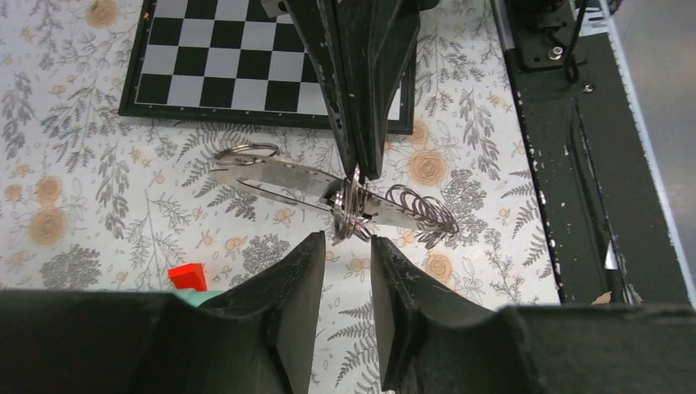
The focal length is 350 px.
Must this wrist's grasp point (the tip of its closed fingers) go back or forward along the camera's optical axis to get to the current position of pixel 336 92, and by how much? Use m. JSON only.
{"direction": "back", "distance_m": 0.034}

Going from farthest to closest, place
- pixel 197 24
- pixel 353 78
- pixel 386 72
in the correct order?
1. pixel 197 24
2. pixel 386 72
3. pixel 353 78

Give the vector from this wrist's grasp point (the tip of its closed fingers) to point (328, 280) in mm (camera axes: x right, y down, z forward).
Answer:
(-19, 62, 208)

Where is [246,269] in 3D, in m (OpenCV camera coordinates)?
(-0.106, 0.071, 0.361)

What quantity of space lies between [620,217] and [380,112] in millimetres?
358

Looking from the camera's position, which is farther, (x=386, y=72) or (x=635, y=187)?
(x=635, y=187)

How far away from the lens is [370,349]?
34.3 centimetres

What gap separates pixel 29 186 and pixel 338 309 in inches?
14.37

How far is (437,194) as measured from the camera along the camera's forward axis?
14.69 inches

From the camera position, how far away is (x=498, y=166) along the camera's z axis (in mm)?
378

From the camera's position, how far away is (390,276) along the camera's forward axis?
9.8 centimetres

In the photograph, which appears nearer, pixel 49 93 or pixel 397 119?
pixel 397 119

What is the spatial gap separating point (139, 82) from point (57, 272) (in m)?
0.218

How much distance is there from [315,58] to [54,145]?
16.87 inches

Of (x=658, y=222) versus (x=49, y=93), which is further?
(x=49, y=93)

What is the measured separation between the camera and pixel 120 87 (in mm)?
406

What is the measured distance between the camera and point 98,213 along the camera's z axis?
0.376m

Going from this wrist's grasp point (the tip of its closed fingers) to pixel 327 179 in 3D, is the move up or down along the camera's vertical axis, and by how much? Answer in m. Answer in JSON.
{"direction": "up", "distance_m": 0.027}

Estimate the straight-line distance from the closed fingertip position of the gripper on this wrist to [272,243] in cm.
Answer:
23.2

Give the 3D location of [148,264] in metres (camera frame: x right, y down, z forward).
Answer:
(-0.210, 0.066, 0.364)

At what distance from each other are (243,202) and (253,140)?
0.229ft

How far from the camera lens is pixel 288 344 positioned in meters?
0.083

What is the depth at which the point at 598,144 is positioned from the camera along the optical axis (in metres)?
0.377

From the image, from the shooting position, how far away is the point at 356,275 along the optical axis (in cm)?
35.8

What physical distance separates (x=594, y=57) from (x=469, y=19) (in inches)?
5.80

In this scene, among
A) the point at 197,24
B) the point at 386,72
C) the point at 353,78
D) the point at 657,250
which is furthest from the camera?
the point at 197,24

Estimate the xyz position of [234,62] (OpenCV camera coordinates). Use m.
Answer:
(-0.127, -0.152, 0.387)
